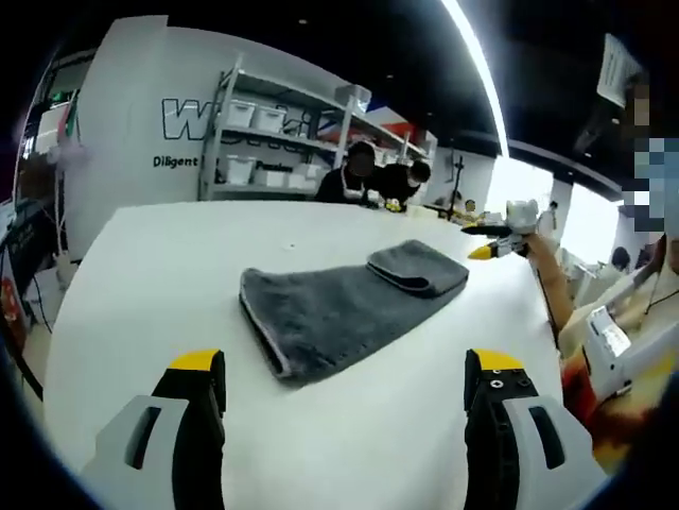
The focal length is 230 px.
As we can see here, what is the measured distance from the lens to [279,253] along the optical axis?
0.447 meters

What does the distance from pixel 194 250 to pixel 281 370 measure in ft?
1.076

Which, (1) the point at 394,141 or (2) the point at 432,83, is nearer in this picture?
(2) the point at 432,83

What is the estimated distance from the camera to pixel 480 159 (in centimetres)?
514.4

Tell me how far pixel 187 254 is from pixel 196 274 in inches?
3.45

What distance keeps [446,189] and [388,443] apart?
5.901m

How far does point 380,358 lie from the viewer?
0.734 ft

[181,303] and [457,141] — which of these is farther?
[457,141]

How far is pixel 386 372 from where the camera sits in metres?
0.205

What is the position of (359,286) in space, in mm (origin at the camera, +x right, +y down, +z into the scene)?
(24, 48, 340)

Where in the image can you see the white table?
[138, 287]

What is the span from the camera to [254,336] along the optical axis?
21.6 cm

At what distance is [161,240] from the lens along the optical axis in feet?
1.218

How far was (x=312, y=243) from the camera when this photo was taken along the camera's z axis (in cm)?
54.5

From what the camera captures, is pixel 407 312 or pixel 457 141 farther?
pixel 457 141

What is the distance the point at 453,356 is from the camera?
0.238 meters

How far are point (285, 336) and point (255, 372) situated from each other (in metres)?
0.046

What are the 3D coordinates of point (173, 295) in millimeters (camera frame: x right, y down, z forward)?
(-224, 54, 231)
